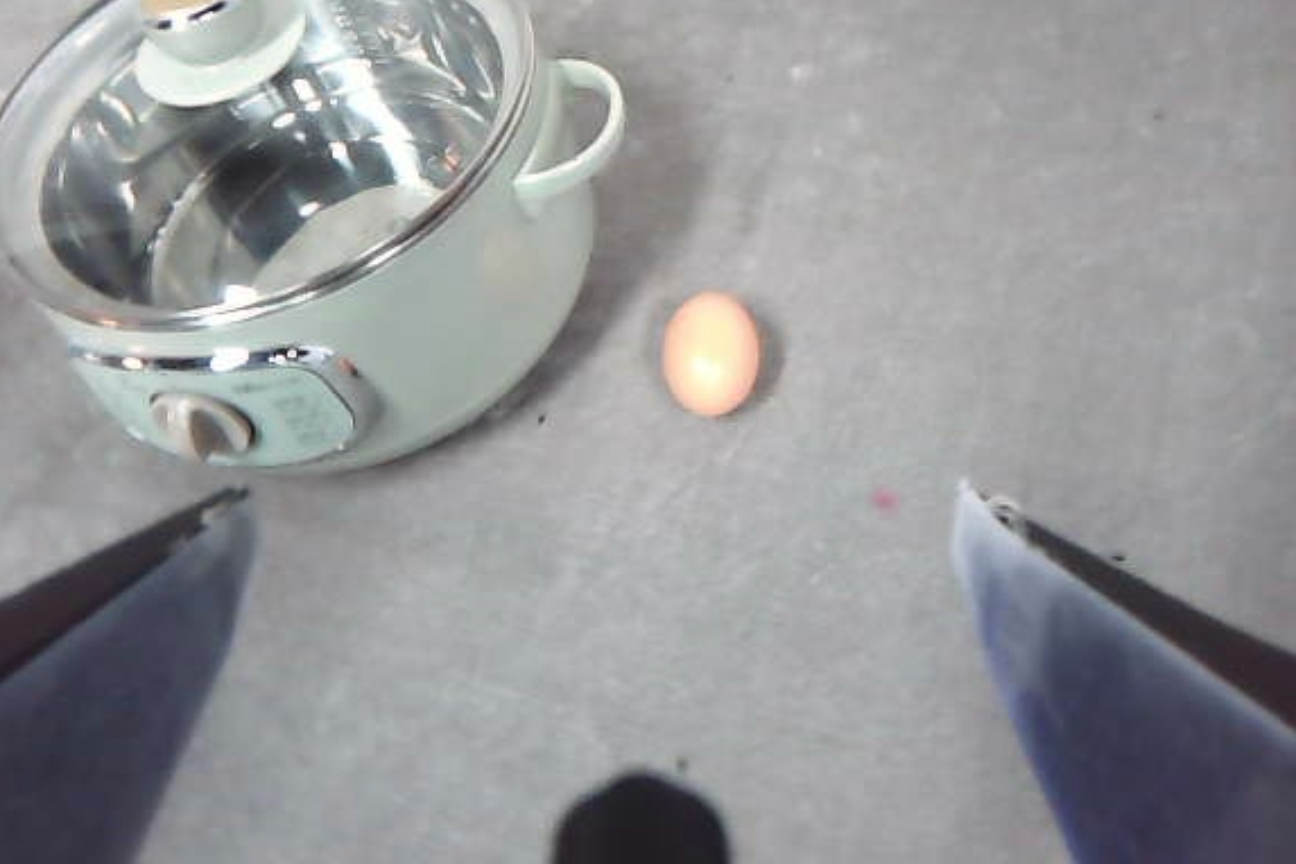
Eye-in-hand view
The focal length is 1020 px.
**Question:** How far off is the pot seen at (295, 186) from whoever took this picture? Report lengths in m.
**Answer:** Around 0.520 m.

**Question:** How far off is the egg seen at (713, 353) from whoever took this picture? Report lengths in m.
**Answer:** Around 0.435 m.

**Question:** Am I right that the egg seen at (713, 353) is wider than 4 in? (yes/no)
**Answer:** no

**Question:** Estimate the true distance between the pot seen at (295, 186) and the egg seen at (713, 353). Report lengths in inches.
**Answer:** Estimated: 9.3 in.

